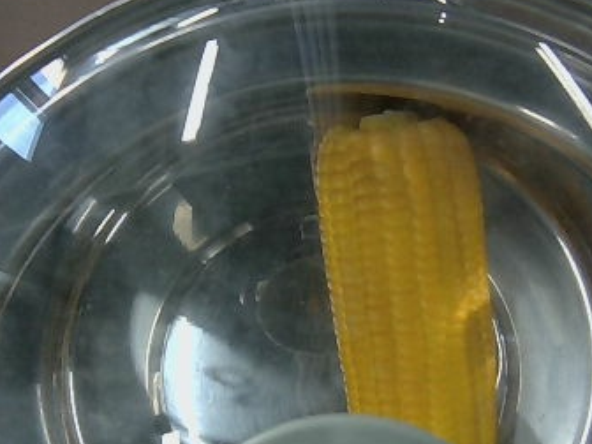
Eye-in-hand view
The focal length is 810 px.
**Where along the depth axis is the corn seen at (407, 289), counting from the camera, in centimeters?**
Roughly 23.5 cm.

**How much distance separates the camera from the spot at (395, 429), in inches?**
Roughly 6.4 in.

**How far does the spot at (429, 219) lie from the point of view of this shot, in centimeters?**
Roughly 23.3 cm.

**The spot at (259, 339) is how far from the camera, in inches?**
Roughly 11.5 in.

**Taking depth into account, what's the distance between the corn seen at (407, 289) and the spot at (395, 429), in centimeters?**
Roughly 7.7 cm.

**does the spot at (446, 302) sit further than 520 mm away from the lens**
No.

